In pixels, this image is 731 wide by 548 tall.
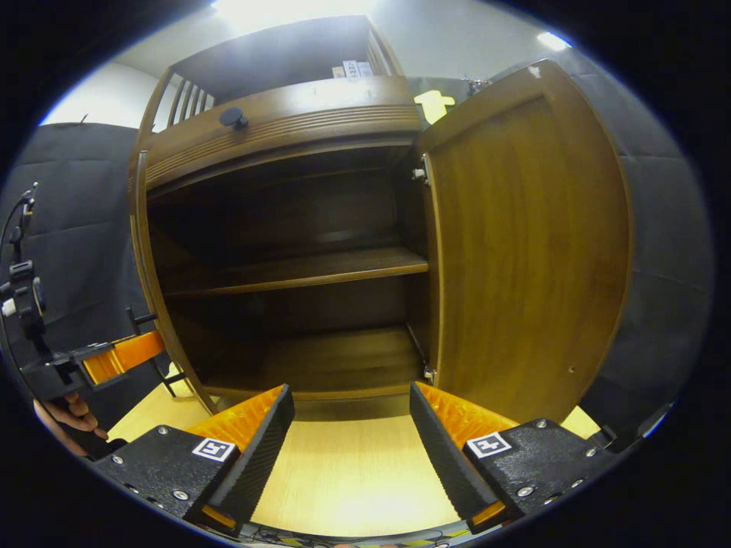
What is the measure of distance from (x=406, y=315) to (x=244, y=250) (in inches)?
22.14

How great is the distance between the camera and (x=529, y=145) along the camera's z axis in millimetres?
126

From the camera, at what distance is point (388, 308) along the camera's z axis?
2.569ft

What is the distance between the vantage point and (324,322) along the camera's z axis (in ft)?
2.56

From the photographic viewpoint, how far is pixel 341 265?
17.33 inches

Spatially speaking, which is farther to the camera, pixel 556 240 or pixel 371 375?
pixel 371 375

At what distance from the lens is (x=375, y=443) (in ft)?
1.26

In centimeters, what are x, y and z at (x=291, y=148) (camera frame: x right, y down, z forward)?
(-10.7, -21.3, 30.6)

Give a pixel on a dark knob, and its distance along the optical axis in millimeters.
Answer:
(232, 116), 250 millimeters

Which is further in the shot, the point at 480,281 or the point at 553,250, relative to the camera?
the point at 480,281

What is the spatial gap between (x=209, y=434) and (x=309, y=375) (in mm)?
502

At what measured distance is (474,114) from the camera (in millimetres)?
169

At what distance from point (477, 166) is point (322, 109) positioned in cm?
25.5

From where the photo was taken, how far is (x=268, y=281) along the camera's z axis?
0.38 m

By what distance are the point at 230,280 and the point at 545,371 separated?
20.29 inches

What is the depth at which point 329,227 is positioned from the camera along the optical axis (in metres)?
0.70

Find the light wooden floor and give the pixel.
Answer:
(348,472)

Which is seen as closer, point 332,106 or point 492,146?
point 492,146

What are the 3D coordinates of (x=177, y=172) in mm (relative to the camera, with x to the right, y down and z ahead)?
(-316, -203, 288)
